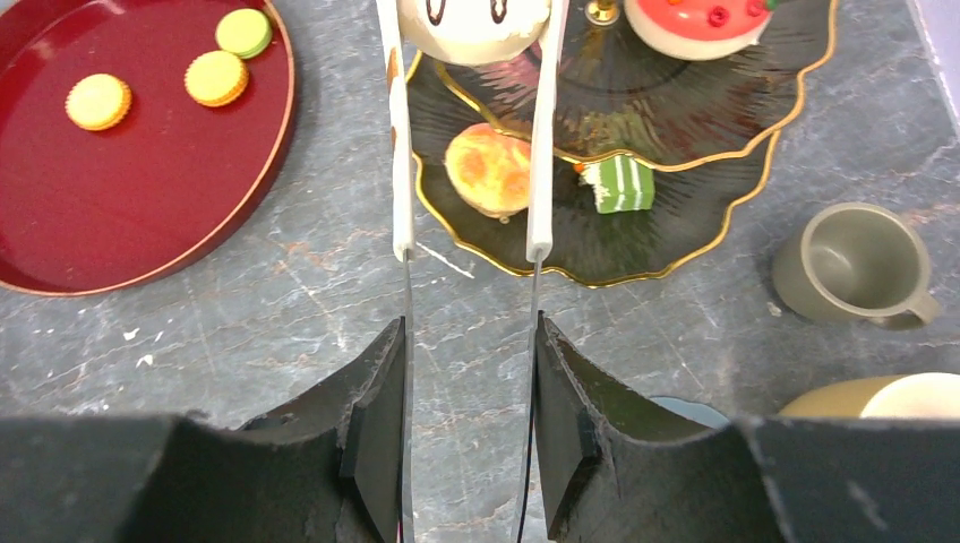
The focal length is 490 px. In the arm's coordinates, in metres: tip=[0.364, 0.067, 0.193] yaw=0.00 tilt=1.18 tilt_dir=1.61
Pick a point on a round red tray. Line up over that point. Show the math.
Round red tray: at (128, 197)
Where the gripper would land: (500, 377)
Error right in the image ≈ -0.292 m
Error up in the image ≈ 0.139 m
Image right, in the arm's axes = (cos(yaw), sin(yaw)) = (cos(0.00), sin(0.00)) = (1.000, 0.000)
Image up, in the arm's axes = (-sin(yaw), cos(yaw)) = (0.000, 1.000)
Move = error right × image right + error up × image up = -0.292 × (1.000, 0.000) + 0.139 × (0.000, 1.000) = (-0.292, 0.139) m
New position = tip + move = (0.364, 0.067) + (-0.292, 0.139) = (0.072, 0.206) m
Length of the move = √((-0.292)² + 0.139²) = 0.323 m
Lined up before the move (within 0.02 m)? 0.323 ≥ 0.02, so no
